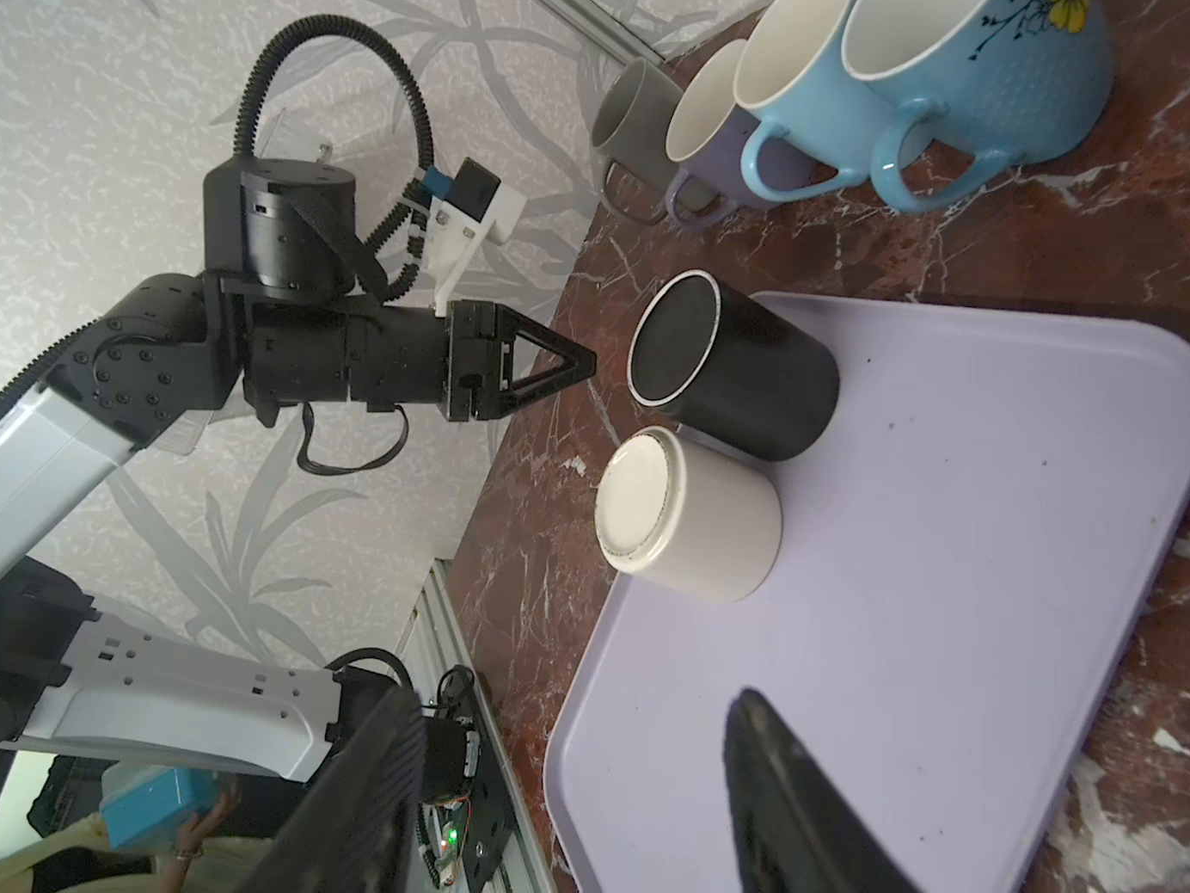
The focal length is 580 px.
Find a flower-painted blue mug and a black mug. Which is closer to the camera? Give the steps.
Flower-painted blue mug: pixel (978, 23), depth ~ 22.5 cm
Black mug: pixel (726, 367), depth ~ 30.7 cm
Comparison: 22.5 < 30.7
Closer: flower-painted blue mug
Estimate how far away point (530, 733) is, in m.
0.493
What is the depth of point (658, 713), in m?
0.376
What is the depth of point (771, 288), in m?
0.427
